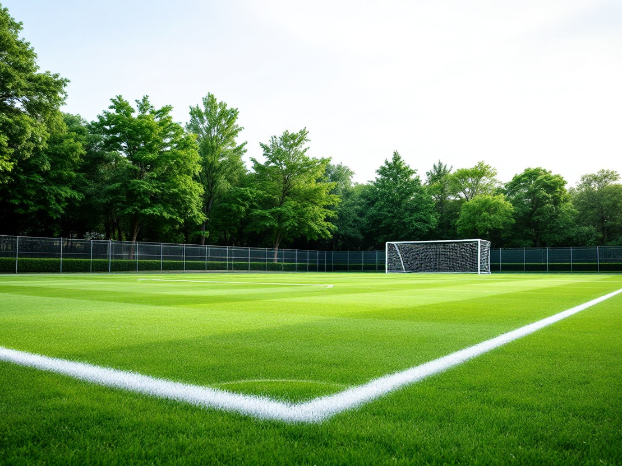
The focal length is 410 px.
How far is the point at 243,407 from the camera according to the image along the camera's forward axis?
2125 millimetres

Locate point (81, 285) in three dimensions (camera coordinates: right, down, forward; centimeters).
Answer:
(-750, 171, 1349)

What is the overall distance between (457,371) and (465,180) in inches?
2236

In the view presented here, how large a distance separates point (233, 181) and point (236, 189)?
4.55m

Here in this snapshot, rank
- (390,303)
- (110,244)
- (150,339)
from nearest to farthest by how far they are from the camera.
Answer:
(150,339)
(390,303)
(110,244)

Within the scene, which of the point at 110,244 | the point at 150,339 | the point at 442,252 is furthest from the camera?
the point at 442,252

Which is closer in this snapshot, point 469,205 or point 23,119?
point 23,119

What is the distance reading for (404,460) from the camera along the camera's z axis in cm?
154

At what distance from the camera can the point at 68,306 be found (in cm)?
706

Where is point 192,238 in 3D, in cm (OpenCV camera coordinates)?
(-1430, 71, 4984)

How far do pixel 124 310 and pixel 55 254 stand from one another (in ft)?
80.7

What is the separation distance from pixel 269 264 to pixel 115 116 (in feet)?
61.1

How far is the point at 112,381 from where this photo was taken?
2.60 meters

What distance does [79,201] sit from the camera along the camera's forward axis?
32803mm

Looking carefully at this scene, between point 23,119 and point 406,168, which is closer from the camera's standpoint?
point 23,119

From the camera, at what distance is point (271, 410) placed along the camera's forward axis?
2.08m

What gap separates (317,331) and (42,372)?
8.58ft

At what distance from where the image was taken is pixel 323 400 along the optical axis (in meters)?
2.22

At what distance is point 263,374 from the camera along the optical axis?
2.78 metres

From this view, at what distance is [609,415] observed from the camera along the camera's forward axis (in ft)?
6.56

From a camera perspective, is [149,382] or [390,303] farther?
[390,303]

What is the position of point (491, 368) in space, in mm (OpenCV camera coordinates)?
(1289, 970, 2907)

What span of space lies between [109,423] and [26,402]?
62cm
